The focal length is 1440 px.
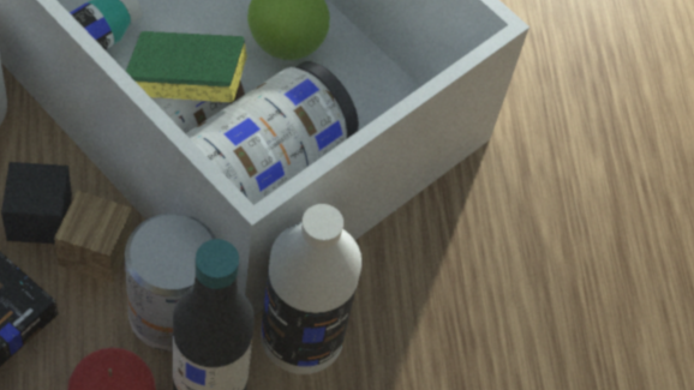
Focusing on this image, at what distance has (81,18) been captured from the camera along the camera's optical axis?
1300 mm

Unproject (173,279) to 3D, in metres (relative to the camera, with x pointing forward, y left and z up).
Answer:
(1.108, 0.133, -0.065)

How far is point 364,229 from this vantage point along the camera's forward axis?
1267 millimetres

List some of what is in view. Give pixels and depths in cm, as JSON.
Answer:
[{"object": "can", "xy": [161, 273], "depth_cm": 111.0}, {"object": "box", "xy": [3, 304], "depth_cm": 117.2}, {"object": "sponge", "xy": [187, 65], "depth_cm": 122.5}]

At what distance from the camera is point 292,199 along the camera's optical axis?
1.092m

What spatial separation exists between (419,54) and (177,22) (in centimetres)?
23.4

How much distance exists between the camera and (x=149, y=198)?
1218mm

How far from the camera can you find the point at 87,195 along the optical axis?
1.208 m

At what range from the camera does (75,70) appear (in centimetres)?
118.1

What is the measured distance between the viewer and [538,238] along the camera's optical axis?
1290 mm

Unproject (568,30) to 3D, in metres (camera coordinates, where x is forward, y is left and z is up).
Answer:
(1.415, -0.216, 0.160)

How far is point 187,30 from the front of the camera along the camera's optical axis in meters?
1.364
